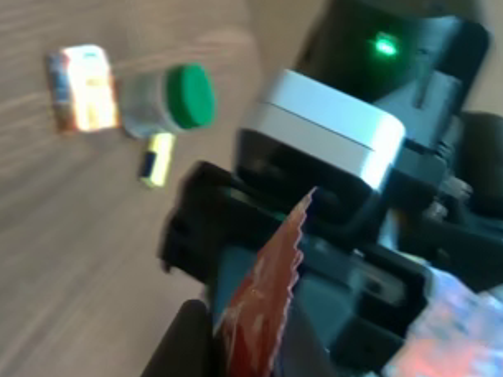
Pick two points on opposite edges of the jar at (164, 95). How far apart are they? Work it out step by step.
True size ≈ 6.1 cm
Edges: (159, 71), (173, 132)
Size in the image = √((173 - 159)² + (132 - 71)²) = 63 px
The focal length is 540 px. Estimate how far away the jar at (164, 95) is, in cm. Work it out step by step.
Depth = focal length · true size / size in the image = 540 · 6.1 / 63 = 52.3 cm
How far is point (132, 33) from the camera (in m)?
0.60
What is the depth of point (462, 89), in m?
0.23
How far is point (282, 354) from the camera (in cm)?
7.2
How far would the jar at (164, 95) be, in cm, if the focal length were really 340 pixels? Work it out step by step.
Depth = focal length · true size / size in the image = 340 · 6.1 / 63 = 32.9 cm
